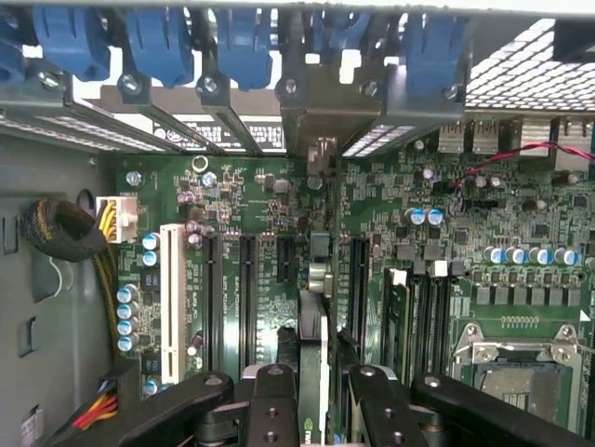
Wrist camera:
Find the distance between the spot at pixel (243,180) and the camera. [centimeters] Around 20.2cm
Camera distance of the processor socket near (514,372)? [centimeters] Around 21.0cm
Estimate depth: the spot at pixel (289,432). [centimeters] Around 7.6cm
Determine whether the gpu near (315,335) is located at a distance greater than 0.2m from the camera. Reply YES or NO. NO
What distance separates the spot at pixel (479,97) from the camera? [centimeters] Around 14.8cm
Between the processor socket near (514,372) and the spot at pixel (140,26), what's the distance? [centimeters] Around 24.3cm
